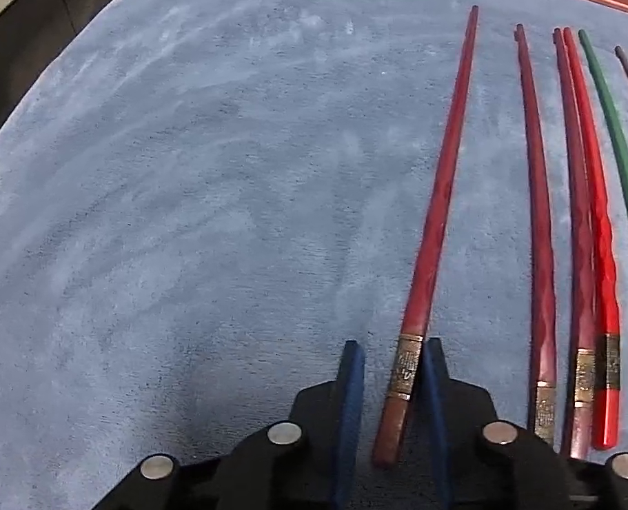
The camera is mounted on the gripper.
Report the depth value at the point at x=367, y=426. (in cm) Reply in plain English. The range from the camera to the point at x=367, y=426 is 11.7 cm.
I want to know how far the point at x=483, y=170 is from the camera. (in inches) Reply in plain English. From the viewpoint of this photo, the point at x=483, y=170 is 6.1 in away.
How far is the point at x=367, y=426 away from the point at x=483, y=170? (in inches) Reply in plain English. The estimated distance from the point at x=483, y=170 to the point at x=367, y=426 is 4.2 in.
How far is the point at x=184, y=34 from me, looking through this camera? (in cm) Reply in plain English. The point at x=184, y=34 sits 20.9 cm from the camera.
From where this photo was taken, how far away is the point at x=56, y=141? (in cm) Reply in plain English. The estimated depth of the point at x=56, y=141 from the camera is 17.8 cm.
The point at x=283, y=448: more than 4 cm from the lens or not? Yes
